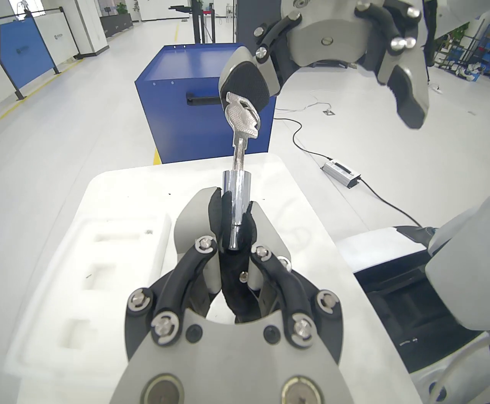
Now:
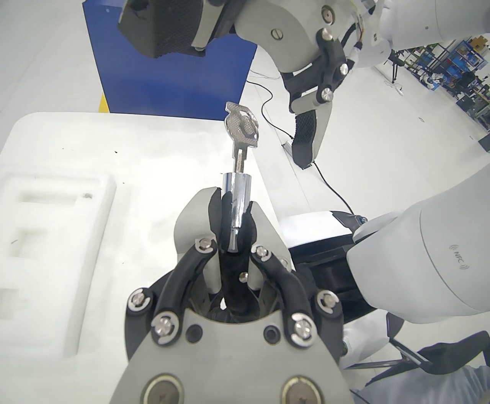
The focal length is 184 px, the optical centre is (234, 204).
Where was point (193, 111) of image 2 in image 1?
[230, 150]
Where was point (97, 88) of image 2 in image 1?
[150, 151]
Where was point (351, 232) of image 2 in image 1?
[425, 246]
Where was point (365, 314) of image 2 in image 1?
[464, 345]
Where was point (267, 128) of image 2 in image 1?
[301, 154]
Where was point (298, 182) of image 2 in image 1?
[346, 202]
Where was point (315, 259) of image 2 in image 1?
[387, 285]
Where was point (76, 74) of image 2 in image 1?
[133, 142]
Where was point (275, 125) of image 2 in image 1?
[309, 150]
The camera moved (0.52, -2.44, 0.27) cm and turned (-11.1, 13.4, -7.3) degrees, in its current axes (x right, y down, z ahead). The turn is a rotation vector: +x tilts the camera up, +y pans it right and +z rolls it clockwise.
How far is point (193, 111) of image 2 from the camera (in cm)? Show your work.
Match in image 1: (230, 150)
Lens distortion: small
Without the rotation = (230, 150) rotated by (11.1, -13.4, 7.3) degrees = (194, 103)
Disparity in y = 103 - 111 = -8 px, too small to triangulate
Depth ≈ 60.0 cm
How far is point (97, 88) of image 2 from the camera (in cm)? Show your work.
Match in image 1: (150, 151)
Lens distortion: too large to triangulate
Depth ≈ 133.1 cm
